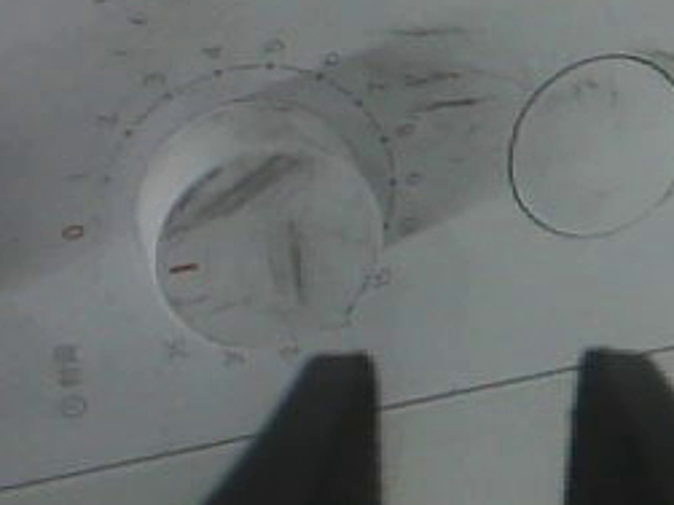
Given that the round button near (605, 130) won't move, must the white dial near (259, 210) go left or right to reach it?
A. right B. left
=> A
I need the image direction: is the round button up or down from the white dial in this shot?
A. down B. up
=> B
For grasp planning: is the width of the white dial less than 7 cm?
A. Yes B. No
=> A
